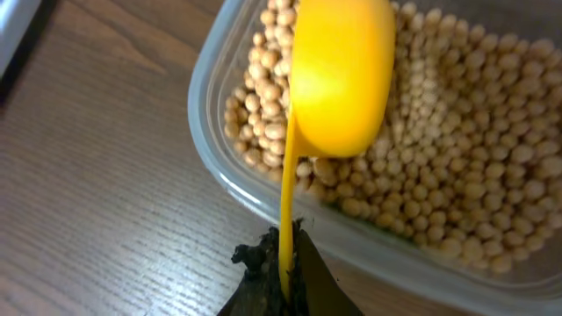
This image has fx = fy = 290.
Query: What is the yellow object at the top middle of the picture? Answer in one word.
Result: Spoon
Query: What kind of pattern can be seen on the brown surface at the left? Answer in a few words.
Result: Wood grain
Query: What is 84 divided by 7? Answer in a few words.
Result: 12
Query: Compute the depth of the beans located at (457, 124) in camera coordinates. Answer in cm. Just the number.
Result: 12.1
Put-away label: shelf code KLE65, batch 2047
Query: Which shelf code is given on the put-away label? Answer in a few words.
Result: KLE65
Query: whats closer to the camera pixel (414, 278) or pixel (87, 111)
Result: pixel (414, 278)
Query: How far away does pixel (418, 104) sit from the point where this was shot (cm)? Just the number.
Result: 12.4
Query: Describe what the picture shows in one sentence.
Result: A black gripper holds a yellow spoon over a clear tub of round, pale beans on a brown surface.
